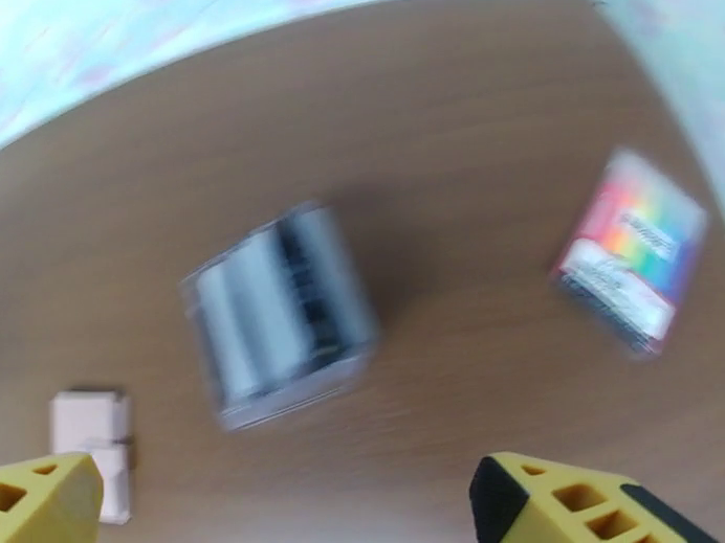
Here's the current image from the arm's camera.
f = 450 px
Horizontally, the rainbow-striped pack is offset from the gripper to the right.
